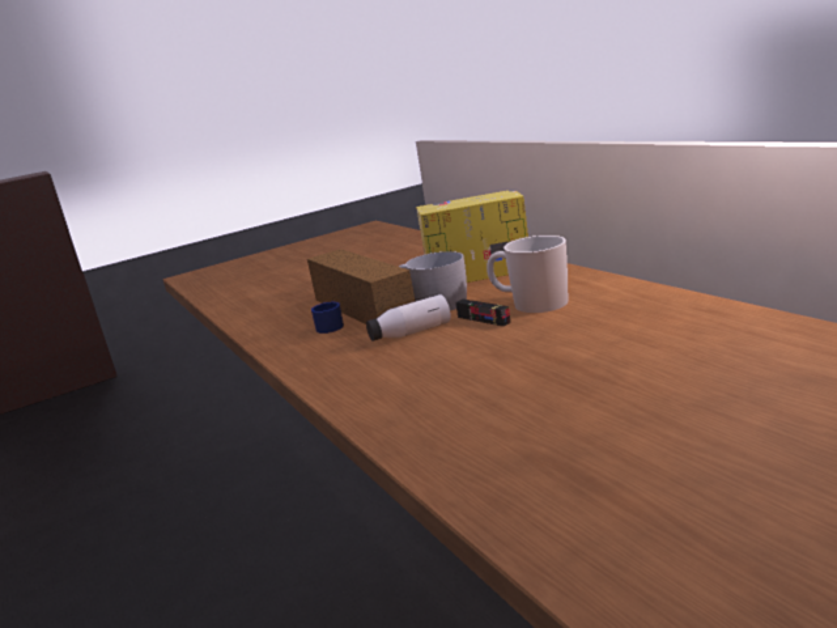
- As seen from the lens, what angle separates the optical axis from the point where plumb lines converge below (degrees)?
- 71 deg
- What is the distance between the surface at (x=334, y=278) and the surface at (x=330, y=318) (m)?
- 0.096 m
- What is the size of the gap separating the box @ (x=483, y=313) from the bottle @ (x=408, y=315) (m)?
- 0.021 m
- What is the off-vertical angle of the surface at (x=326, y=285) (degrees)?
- 0 deg
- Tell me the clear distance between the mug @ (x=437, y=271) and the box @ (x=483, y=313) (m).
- 0.030 m
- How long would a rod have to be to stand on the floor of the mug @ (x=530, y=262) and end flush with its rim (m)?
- 0.087 m
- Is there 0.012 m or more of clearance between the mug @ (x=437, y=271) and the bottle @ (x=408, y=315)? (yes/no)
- yes
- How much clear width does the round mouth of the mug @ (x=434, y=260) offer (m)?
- 0.090 m
